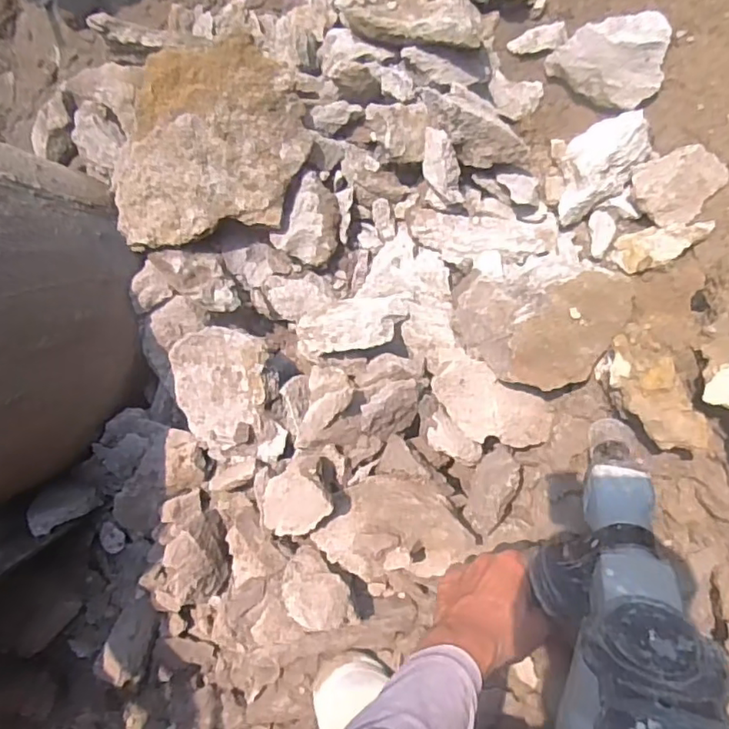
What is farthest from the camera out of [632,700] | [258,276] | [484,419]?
[258,276]

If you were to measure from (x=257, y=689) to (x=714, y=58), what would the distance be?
100.0cm

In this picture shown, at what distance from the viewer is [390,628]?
725mm

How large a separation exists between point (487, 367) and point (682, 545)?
0.309 meters

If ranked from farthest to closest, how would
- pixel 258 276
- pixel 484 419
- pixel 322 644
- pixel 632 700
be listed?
pixel 258 276 → pixel 322 644 → pixel 484 419 → pixel 632 700

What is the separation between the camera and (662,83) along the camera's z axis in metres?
0.759

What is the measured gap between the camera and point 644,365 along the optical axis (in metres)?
0.572

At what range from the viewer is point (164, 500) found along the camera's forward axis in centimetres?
80.2

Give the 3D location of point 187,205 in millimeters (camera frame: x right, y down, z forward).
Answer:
(-220, -197, 731)

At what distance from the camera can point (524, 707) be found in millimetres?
713

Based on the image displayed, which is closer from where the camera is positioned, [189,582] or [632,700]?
[632,700]

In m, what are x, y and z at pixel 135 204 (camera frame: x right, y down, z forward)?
(-0.282, -0.196, 0.723)

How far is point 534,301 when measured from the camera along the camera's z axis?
64.9cm

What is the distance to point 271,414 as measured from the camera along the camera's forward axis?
76.5 centimetres

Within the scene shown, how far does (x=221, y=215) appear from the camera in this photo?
2.438 ft

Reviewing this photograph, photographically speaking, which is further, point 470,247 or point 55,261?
point 470,247

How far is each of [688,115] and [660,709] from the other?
27.60 inches

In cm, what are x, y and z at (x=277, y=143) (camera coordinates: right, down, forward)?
(-10.7, -27.3, 72.5)

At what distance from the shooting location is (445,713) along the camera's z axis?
0.395m

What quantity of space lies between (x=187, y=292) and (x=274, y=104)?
25.0 cm

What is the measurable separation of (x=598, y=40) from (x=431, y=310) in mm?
420

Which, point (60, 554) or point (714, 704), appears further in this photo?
point (60, 554)

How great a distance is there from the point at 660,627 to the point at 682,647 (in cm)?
1.7
